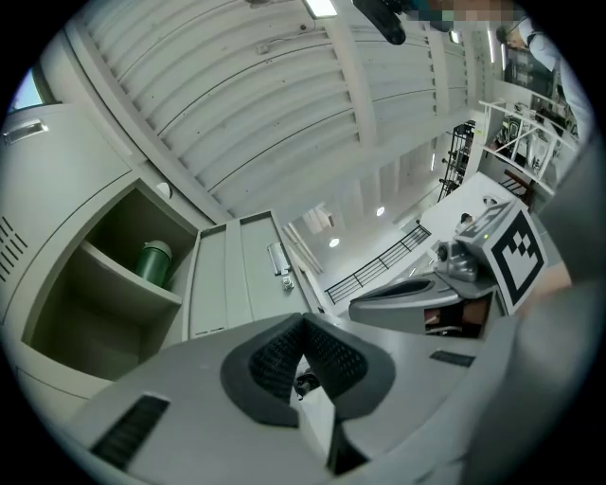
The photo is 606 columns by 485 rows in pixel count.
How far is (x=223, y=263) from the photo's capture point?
12.48 inches

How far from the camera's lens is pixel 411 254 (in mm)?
5671

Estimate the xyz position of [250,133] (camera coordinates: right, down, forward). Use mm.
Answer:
(-447, -931, 1052)

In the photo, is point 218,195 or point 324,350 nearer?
point 324,350

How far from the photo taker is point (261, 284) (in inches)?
10.68

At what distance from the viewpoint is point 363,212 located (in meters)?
6.079

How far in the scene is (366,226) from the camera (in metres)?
6.786

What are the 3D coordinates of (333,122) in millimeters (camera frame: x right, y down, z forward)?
(335, -1197, 1217)

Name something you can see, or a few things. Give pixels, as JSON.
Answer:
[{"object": "green flask", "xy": [151, 260]}]

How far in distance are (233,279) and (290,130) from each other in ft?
4.617

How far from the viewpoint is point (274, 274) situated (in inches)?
11.30

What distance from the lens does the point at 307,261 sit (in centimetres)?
613.2

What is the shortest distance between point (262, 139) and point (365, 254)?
649.8 centimetres

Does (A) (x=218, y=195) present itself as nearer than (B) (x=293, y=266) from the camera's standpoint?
No

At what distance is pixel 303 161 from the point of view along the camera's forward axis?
140.0cm

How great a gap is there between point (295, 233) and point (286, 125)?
3.912m

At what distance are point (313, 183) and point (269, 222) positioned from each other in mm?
1167

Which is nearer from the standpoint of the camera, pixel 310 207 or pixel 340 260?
pixel 310 207
